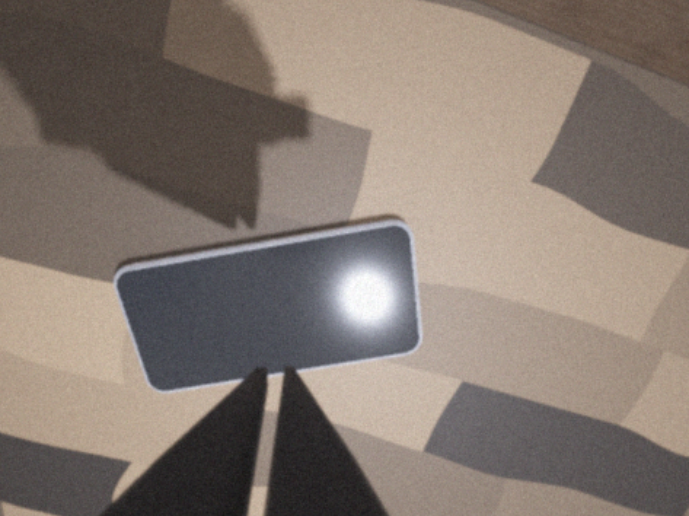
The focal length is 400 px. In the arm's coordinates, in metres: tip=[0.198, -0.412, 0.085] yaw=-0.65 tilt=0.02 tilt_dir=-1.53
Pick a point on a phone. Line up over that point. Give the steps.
Phone: at (274, 305)
Going straight down, the gripper lands at: (286, 292)
Offset right in the picture ≈ -0.006 m
Offset up in the picture ≈ -0.007 m
Picture right, in the arm's axes = (cos(yaw), sin(yaw)) = (cos(-0.65), sin(-0.65)) = (0.796, -0.605)
Picture up, in the arm's axes = (-sin(yaw), cos(yaw)) = (0.605, 0.796)
Move = offset right × picture right + offset up × picture up = -0.006 × (0.796, -0.605) + (-0.007) × (0.605, 0.796) = (-0.009, -0.002) m
Goal = tip + move = (0.198, -0.412) + (-0.009, -0.002) = (0.189, -0.414) m
Length of the move = √((-0.009)² + (-0.002)²) = 0.009 m
Lined up before moving (within 0.02 m)? 0.009 < 0.02, so yes
